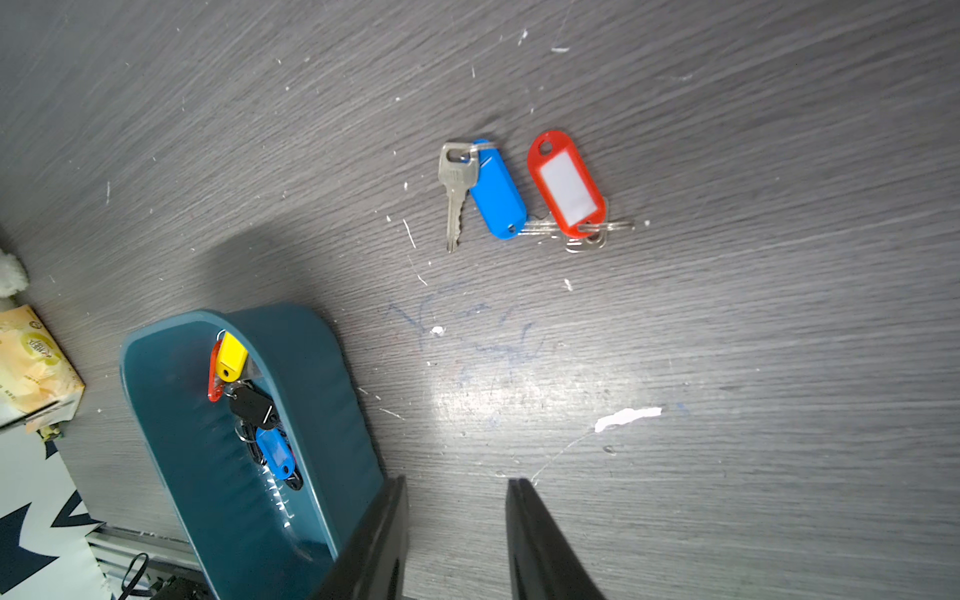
Gripper yanks the red-tagged key seen at (566, 181) sideways, camera view: which way does it go, right or left? Left.
Which direction in the picture, right or left, would the red-tagged key seen at (566, 181) travel if it were pushed directly toward the gripper? Left.
